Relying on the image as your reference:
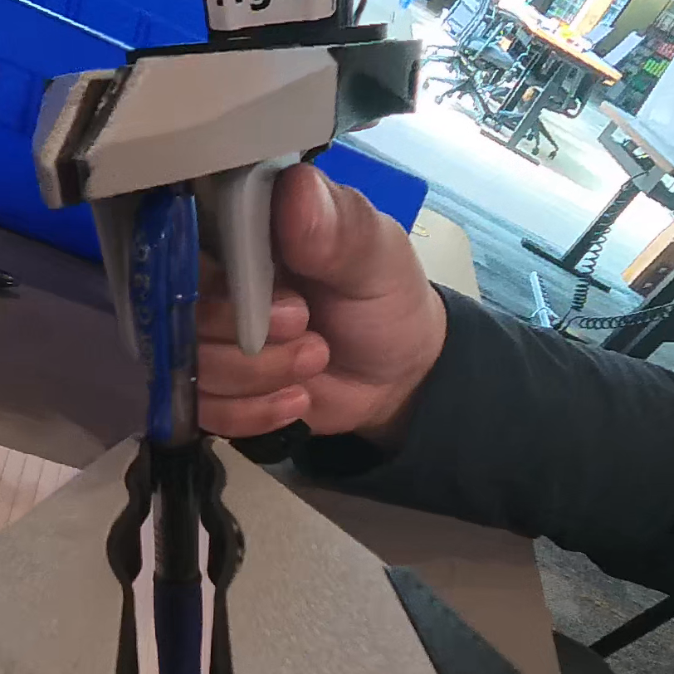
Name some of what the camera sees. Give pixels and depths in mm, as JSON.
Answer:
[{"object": "blue pen", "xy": [173, 645], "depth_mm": 126}]

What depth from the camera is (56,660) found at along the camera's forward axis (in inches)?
2.65

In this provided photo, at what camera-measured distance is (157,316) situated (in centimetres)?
11.9

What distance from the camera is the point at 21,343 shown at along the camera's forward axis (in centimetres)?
27.2

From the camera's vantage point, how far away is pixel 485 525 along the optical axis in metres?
0.34
